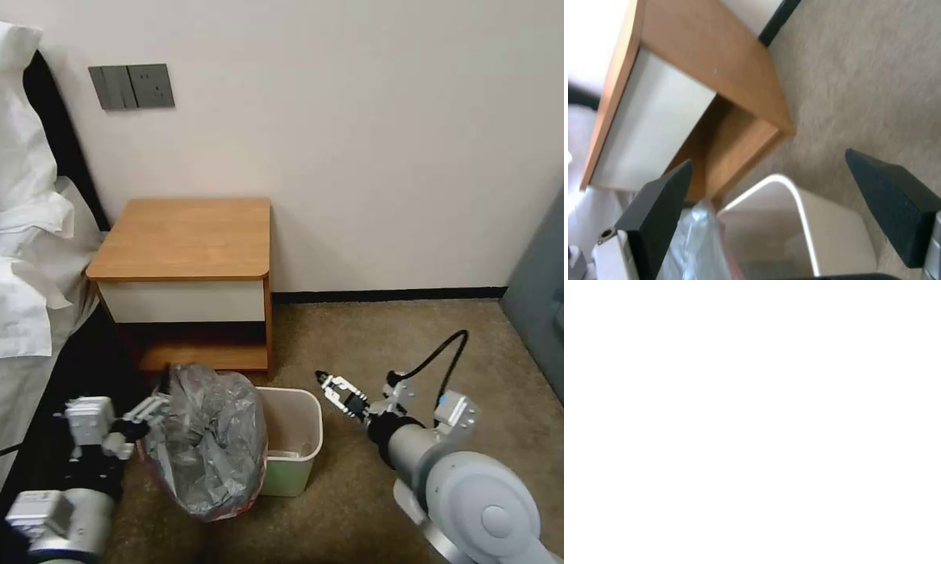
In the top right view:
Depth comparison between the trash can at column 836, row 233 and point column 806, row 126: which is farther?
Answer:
point column 806, row 126
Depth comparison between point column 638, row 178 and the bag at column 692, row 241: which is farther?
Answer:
point column 638, row 178
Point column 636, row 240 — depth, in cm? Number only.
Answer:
7.2
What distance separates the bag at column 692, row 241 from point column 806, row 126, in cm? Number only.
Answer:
38.3
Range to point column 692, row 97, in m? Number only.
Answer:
0.384
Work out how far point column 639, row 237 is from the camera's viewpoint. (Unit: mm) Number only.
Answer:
72
